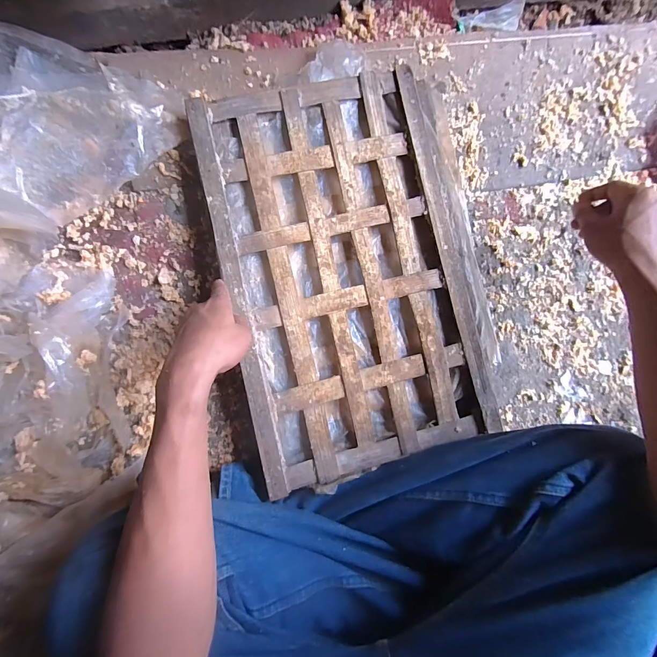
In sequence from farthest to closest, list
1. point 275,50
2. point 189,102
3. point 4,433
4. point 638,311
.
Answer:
point 275,50 → point 189,102 → point 4,433 → point 638,311

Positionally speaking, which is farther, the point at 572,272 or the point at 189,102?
the point at 572,272

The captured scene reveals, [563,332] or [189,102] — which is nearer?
[189,102]

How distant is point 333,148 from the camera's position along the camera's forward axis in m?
0.461

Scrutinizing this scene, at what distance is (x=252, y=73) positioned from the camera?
19.25 inches

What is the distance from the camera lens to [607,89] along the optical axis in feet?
1.832

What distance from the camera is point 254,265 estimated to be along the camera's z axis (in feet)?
1.490

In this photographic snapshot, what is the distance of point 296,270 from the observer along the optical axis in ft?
1.516

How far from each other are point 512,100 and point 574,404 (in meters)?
0.497

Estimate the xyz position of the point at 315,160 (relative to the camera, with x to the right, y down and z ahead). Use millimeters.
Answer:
(-18, -234, 459)

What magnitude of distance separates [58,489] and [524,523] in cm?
51.4

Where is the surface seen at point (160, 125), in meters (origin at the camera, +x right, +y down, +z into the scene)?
(-0.234, -0.282, 0.457)

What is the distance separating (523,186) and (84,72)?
668 millimetres

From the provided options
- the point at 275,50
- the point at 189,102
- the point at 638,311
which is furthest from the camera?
the point at 275,50

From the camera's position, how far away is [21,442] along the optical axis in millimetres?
410

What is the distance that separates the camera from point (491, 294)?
0.513 m

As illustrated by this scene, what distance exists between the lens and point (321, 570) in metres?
0.337

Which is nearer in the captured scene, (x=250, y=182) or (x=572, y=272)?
(x=250, y=182)

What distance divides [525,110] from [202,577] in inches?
29.51

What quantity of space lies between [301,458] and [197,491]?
190 mm

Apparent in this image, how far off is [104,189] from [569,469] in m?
0.660

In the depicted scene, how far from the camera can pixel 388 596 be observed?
0.360 metres

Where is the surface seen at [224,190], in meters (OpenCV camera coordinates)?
(-0.140, -0.186, 0.443)
